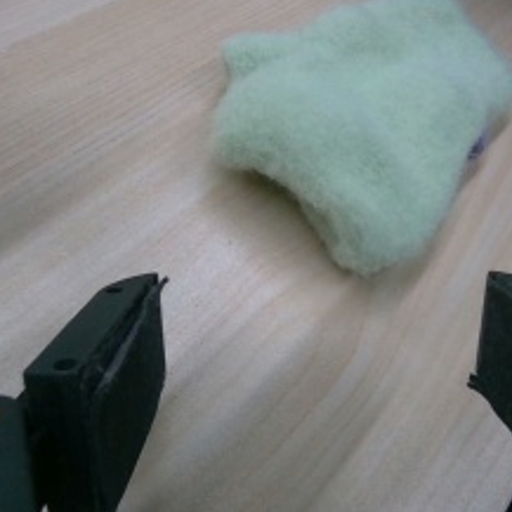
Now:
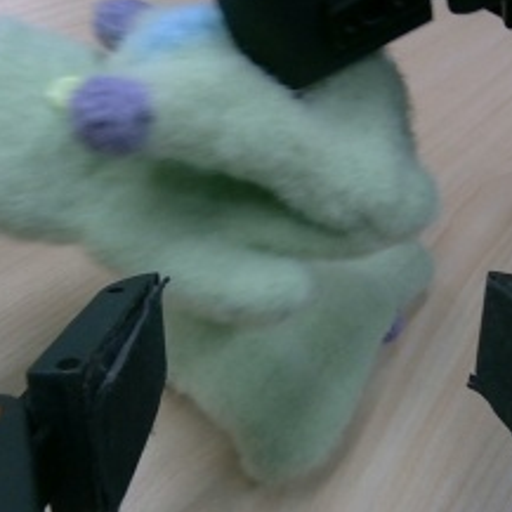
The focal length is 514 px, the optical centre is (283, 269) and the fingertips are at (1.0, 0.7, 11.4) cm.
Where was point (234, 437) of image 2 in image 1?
[324, 233]
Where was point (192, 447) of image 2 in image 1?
[279, 242]
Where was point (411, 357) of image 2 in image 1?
[492, 179]
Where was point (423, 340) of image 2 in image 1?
[504, 164]
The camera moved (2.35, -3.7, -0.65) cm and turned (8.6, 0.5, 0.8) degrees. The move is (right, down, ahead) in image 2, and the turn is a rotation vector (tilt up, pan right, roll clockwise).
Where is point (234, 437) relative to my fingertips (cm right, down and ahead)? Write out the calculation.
Match in image 1: (324, 233)
Lens distortion: small
Corrected for the turn = (324, 233) rotated by (-8.6, -0.5, -0.8) degrees = (320, 310)
Parallax in y = 310 − 437 = -127 px
Pixels from centre = 310 − 269 = 41 px
Depth = (focal length × move down − pixels from centre × move ahead) / parallax = (514 × (-3.7) − 41 × (-0.65)) / (-127) = (-1901.8 − (-26.65)) / (-127) = -1875.15 / (-127) = 14.8 cm
Right of the camera = (x − centre x) × depth / focal length = (234 − 283) × 14.8 / 514 = -1.4 cm
Down from the camera = (y − centre y) × depth / focal length = (437 − 269) × 14.8 / 514 = 4.8 cm
Offset = (right, down, depth) − fingertips = (-1.4, 4.8, 14.8) − (1.0, 0.7, 11.4) = (-2.4, 4.1, 3.4) cm
Would the fingertips close on that exact spot? no
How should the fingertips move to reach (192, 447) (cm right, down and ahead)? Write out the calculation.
Match in image 1: (279, 242)
Lens distortion: small
Corrected for the turn = (279, 242) rotated by (-8.6, -0.5, -0.8) degrees = (275, 319)
Parallax in y = 319 − 447 = -128 px
Pixels from centre = 319 − 269 = 50 px
Depth = (focal length × move down − pixels from centre × move ahead) / parallax = (514 × (-3.7) − 50 × (-0.65)) / (-128) = (-1901.8 − (-32.5)) / (-128) = -1869.3 / (-128) = 14.6 cm
Right of the camera = (x − centre x) × depth / focal length = (192 − 283) × 14.6 / 514 = -2.6 cm
Down from the camera = (y − centre y) × depth / focal length = (447 − 269) × 14.6 / 514 = 5.1 cm
Offset = (right, down, depth) − fingertips = (-2.6, 5.1, 14.6) − (1.0, 0.7, 11.4) = (-3.6, 4.4, 3.2) cm
Would the fingertips close on that exact spot? no
